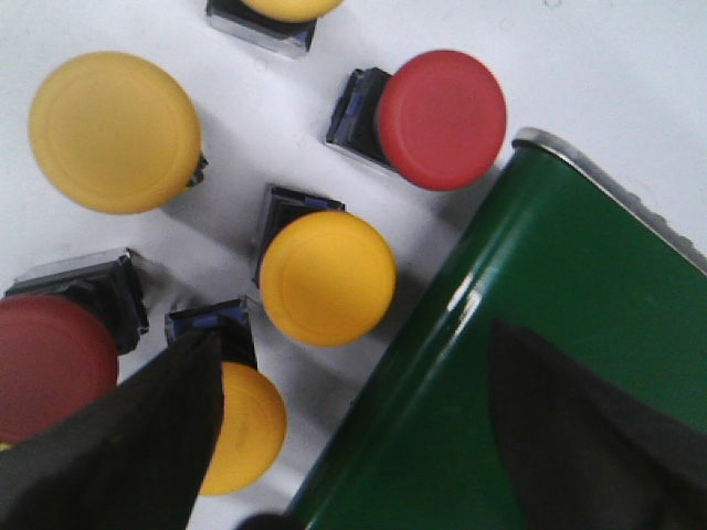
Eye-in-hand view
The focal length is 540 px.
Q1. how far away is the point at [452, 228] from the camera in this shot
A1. 238 mm

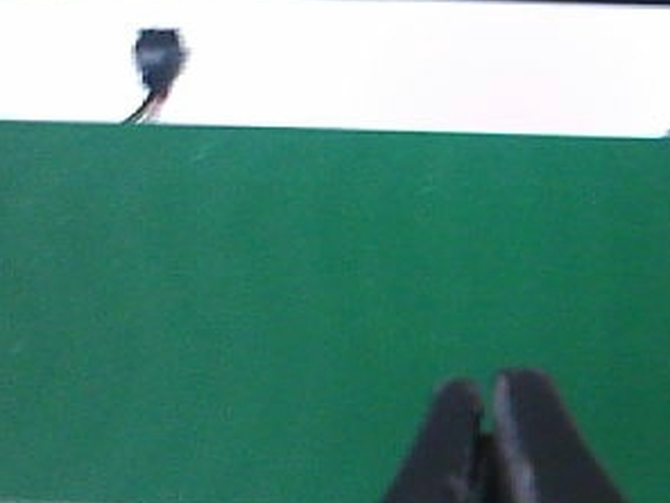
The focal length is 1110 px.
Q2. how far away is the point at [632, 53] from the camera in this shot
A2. 510 mm

